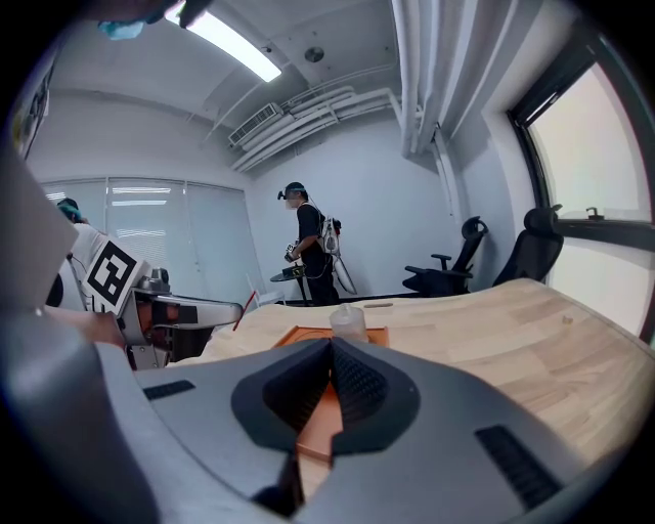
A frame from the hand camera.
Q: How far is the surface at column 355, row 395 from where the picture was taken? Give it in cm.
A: 7.8 centimeters
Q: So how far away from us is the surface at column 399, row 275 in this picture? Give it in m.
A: 1.973 meters
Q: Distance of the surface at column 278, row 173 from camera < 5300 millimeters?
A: yes
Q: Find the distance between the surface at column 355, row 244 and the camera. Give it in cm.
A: 212.1 centimeters
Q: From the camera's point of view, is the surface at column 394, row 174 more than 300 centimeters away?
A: no
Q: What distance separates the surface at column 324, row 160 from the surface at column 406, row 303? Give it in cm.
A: 229.4 centimeters
